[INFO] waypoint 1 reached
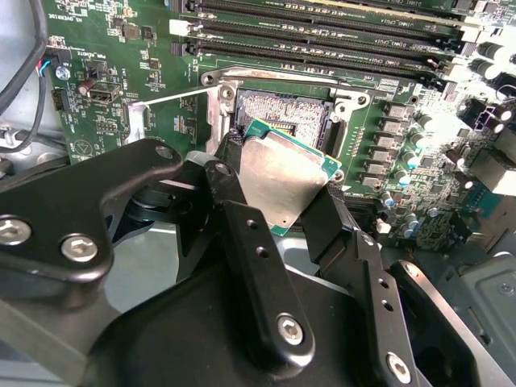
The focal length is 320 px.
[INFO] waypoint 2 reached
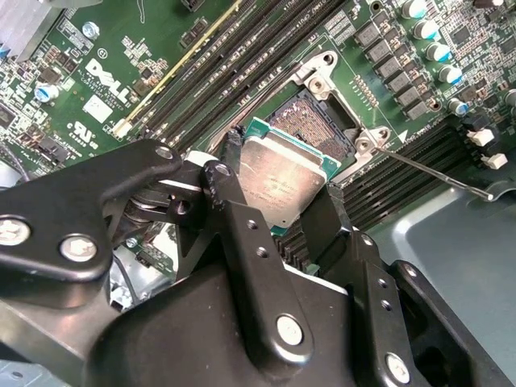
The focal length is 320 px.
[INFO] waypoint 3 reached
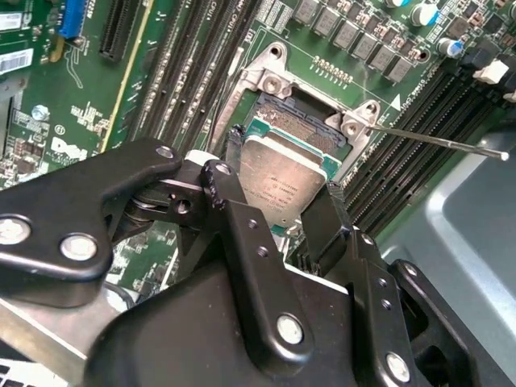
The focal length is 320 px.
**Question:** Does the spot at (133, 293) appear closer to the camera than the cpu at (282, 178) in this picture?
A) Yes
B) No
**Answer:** B

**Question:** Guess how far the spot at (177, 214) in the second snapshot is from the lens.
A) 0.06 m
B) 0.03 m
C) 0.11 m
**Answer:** C

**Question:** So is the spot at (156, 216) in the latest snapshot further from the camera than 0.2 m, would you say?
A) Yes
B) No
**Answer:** B

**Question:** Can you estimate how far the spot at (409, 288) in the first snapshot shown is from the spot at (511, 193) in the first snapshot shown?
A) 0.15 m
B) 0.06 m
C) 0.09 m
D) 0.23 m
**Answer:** A

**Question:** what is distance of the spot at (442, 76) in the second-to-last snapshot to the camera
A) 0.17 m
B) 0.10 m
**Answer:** A

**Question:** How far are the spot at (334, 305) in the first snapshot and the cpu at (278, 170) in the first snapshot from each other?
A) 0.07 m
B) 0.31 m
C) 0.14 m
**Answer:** A

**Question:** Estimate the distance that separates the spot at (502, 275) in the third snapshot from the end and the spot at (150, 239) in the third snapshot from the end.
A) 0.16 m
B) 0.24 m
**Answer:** B

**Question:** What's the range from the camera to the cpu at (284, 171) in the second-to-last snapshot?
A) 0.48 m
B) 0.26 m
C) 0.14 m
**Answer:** C

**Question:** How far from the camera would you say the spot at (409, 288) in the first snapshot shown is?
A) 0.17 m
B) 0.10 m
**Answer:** B

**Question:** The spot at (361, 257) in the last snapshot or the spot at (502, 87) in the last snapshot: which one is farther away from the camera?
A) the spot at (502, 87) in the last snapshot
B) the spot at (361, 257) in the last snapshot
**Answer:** A

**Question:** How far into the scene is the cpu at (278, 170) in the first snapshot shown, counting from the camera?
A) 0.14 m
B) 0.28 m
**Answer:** A

